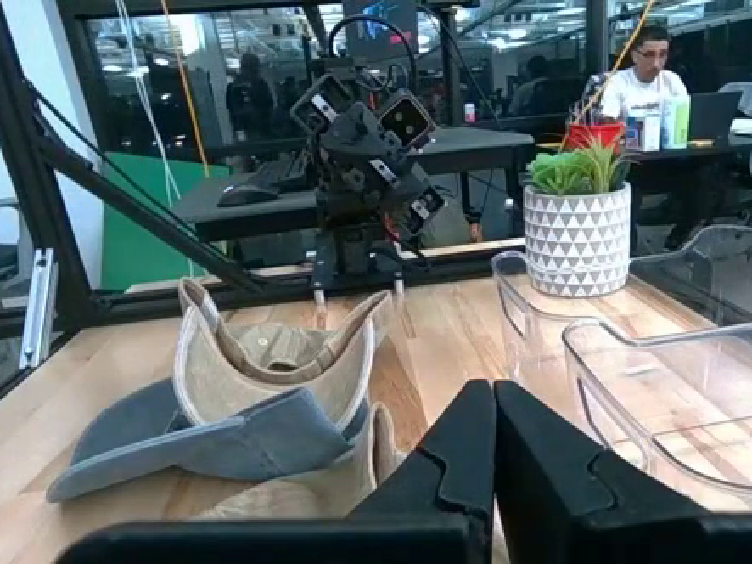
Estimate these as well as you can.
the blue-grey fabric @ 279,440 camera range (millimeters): 350
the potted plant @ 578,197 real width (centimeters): 12.2
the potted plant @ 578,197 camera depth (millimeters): 632
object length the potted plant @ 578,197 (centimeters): 17.8
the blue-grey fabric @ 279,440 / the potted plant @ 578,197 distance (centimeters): 43.6
